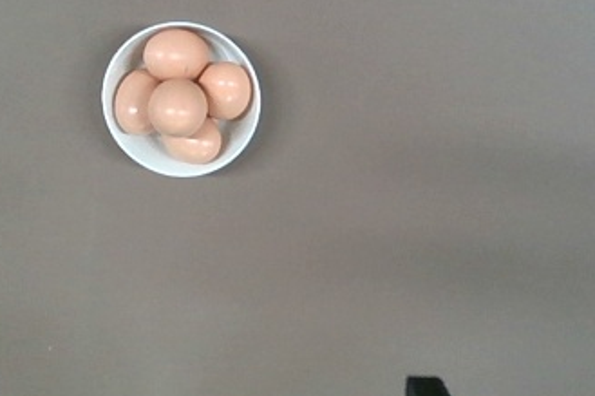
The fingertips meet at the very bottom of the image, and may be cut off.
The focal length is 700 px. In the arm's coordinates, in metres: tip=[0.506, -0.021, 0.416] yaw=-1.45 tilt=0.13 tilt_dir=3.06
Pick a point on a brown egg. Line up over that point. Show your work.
Brown egg: at (172, 53)
Where the gripper would land: (245, 94)
Offset right in the image ≈ -0.053 m
Offset up in the image ≈ 0.033 m
Image right, in the arm's axes = (cos(yaw), sin(yaw)) = (cos(-1.45), sin(-1.45)) = (0.121, -0.993)
Image up, in the arm's axes = (-sin(yaw), cos(yaw)) = (0.993, 0.121)
Move = offset right × image right + offset up × image up = -0.053 × (0.121, -0.993) + 0.033 × (0.993, 0.121) = (0.026, 0.057) m
Goal = tip + move = (0.506, -0.021) + (0.026, 0.057) = (0.532, 0.036) m
Length of the move = √(0.026² + 0.057²) = 0.063 m
Lined up already (within 0.02 m)? 0.063 ≥ 0.02, so no
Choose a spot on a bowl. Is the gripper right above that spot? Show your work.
Bowl: at (145, 150)
Where the gripper would land: (245, 94)
Offset right in the image ≈ -0.079 m
Offset up in the image ≈ -0.045 m
Image right, in the arm's axes = (cos(yaw), sin(yaw)) = (cos(-1.45), sin(-1.45)) = (0.121, -0.993)
Image up, in the arm's axes = (-sin(yaw), cos(yaw)) = (0.993, 0.121)
Move = offset right × image right + offset up × image up = -0.079 × (0.121, -0.993) + (-0.045) × (0.993, 0.121) = (-0.054, 0.073) m
Goal = tip + move = (0.506, -0.021) + (-0.054, 0.073) = (0.452, 0.052) m
Length of the move = √((-0.054)² + 0.073²) = 0.091 m
Lined up (within 0.02 m)? 0.091 ≥ 0.02, so no
